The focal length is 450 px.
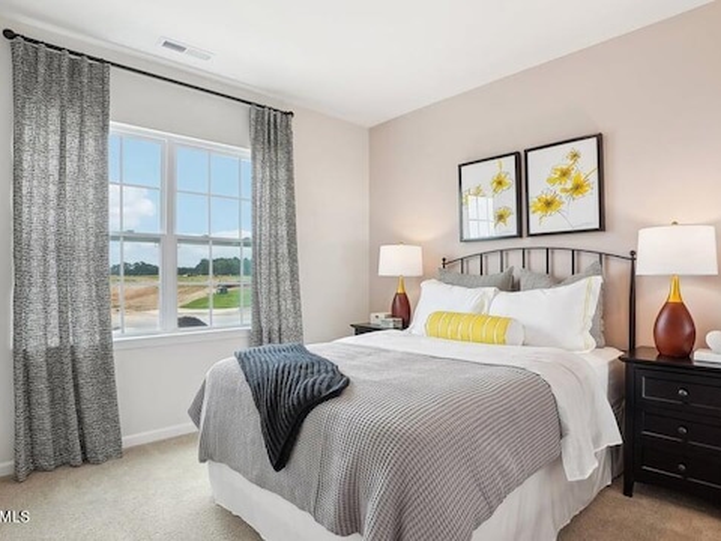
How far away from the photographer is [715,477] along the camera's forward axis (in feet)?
6.56

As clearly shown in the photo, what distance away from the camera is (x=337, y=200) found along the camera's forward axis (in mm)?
4428

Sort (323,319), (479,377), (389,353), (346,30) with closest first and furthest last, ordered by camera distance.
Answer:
1. (479,377)
2. (389,353)
3. (346,30)
4. (323,319)

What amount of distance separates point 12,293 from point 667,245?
3.68 meters

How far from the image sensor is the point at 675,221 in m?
2.53

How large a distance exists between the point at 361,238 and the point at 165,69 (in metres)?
2.20

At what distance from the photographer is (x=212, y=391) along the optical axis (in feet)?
7.47

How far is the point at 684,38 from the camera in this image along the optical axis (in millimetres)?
2498

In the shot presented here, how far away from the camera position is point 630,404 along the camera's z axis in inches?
89.1

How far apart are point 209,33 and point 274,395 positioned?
2411 mm

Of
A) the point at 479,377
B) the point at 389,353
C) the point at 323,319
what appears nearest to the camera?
the point at 479,377

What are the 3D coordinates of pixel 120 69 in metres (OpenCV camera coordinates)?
(-1.63, -1.38, 3.22)

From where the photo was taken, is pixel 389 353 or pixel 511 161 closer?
pixel 389 353

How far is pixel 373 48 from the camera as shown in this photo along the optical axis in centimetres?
309

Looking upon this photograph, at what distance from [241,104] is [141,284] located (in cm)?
165

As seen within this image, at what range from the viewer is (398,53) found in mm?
3133

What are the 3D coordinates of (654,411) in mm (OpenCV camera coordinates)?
(1504, 719, 2187)

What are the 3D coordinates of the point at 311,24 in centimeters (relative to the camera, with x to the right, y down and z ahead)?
(-30, -153, 282)

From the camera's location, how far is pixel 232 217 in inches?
150

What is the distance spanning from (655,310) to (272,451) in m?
2.36

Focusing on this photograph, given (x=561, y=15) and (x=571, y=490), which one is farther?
(x=561, y=15)

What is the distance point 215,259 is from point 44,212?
3.86 ft

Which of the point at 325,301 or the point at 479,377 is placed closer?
the point at 479,377
